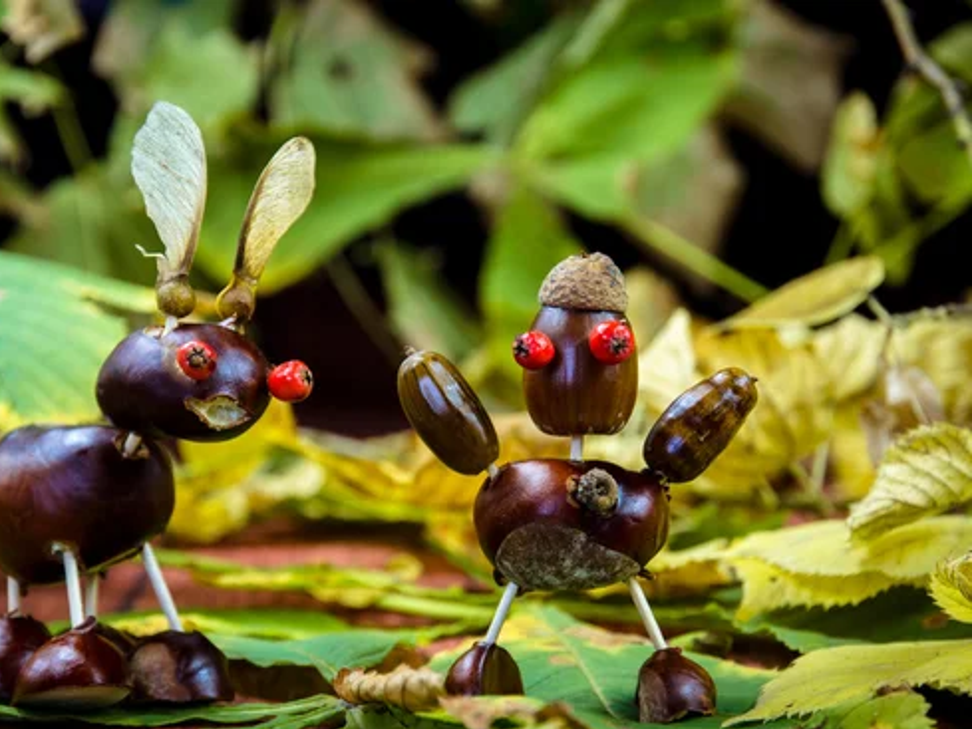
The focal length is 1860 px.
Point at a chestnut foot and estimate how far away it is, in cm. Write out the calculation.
Pixel: (74, 672)
Endpoints: (16, 688), (124, 658)
Apparent size = sqrt((124 - 16)^2 + (688 - 658)^2) = 112 px
Real size ≈ 1.9 cm
Distance from the camera = focal length * real size / apparent size = 1860 * 1.9 / 112 = 31.6 cm
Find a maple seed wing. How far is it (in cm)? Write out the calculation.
Pixel: (171, 181)
Endpoints: (163, 102), (181, 275)
Apparent size = sqrt((181 - 163)^2 + (275 - 102)^2) = 174 px
Real size ≈ 2.9 cm
Distance from the camera = focal length * real size / apparent size = 1860 * 2.9 / 174 = 31.0 cm
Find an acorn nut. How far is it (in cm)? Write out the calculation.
Pixel: (446, 412)
Endpoints: (408, 356), (486, 469)
Apparent size = sqrt((486 - 408)^2 + (469 - 356)^2) = 137 px
Real size ≈ 2.2 cm
Distance from the camera = focal length * real size / apparent size = 1860 * 2.2 / 137 = 29.9 cm
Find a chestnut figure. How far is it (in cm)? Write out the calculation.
Pixel: (126, 459)
Endpoints: (36, 704), (299, 138)
Apparent size = sqrt((299 - 36)^2 + (704 - 138)^2) = 624 px
Real size ≈ 10.5 cm
Distance from the camera = focal length * real size / apparent size = 1860 * 10.5 / 624 = 31.3 cm
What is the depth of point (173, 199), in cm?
30.5
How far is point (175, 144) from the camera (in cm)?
30.3
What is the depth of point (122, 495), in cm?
32.4
